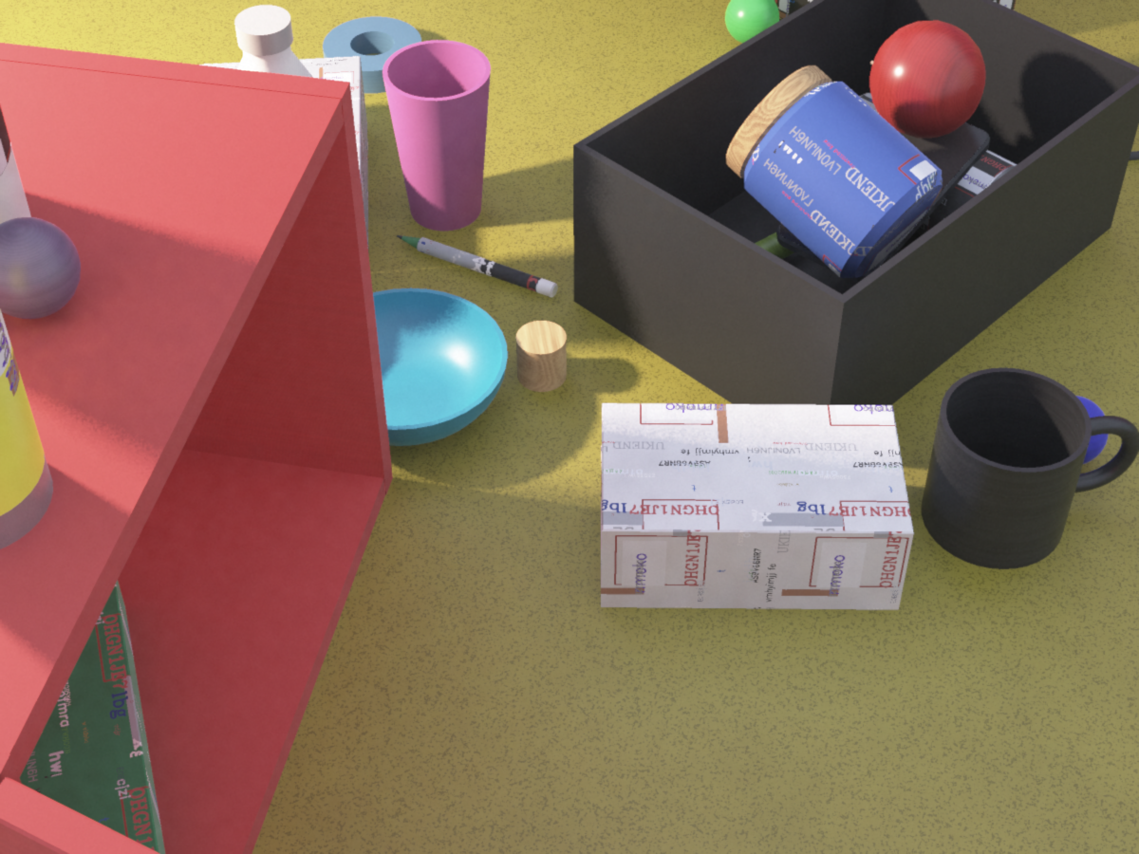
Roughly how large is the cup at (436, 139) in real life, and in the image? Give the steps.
Real span ≈ 12.2 cm
Edge pixels: (436, 40), (436, 230)
Span in pixels = 230 - 40 = 190 px
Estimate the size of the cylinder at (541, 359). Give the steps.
Real span ≈ 4.2 cm
Edge pixels: (541, 321), (541, 391)
Span in pixels = 391 - 321 = 70 px
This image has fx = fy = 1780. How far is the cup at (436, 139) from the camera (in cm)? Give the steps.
Distance from the camera = focal length · real span / span in pixels = 1780 · 12.2 / 190 = 114.3 cm
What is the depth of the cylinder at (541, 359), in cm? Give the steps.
Distance from the camera = focal length · real span / span in pixels = 1780 · 4.2 / 70 = 106.8 cm
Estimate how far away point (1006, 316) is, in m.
1.11
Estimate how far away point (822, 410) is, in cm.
95.9
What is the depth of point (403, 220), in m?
1.18
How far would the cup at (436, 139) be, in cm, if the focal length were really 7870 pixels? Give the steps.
Distance from the camera = focal length · real span / span in pixels = 7870 · 12.2 / 190 = 505.3 cm
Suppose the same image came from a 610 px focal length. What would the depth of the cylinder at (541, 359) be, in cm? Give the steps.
Distance from the camera = focal length · real span / span in pixels = 610 · 4.2 / 70 = 36.6 cm
